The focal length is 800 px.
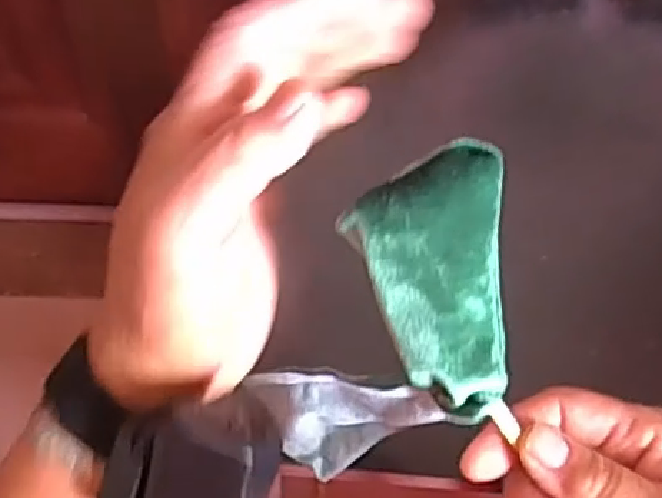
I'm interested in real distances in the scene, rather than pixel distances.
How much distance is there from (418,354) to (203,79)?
110 mm

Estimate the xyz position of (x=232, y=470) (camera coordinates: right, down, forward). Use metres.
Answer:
(-0.027, 0.059, 0.215)

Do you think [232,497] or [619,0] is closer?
[232,497]

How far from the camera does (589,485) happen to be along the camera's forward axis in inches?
11.09

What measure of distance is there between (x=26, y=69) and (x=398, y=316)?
0.946 m

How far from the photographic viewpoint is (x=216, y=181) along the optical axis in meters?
0.220

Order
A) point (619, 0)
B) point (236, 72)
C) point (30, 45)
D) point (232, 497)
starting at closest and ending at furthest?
point (232, 497)
point (236, 72)
point (619, 0)
point (30, 45)

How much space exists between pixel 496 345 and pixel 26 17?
90.7 cm

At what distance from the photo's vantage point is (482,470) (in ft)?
0.974

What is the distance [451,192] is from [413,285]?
0.102 ft

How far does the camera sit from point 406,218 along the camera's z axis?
24.0 cm

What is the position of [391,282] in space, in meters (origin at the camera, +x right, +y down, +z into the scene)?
(0.019, 0.010, 0.250)

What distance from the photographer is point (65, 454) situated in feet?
0.816

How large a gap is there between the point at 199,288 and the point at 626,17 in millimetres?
449

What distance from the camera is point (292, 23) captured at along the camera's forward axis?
0.243 meters

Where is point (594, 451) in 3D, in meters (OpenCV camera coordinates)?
(0.097, 0.075, 0.299)

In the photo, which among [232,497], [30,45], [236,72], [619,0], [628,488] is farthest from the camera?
[30,45]

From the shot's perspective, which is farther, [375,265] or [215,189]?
[375,265]

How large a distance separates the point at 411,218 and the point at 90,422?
0.116m

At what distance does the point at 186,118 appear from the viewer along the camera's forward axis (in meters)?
0.240

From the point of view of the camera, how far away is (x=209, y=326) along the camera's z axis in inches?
9.50

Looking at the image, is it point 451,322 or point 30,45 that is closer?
point 451,322

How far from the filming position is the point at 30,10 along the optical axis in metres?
0.989
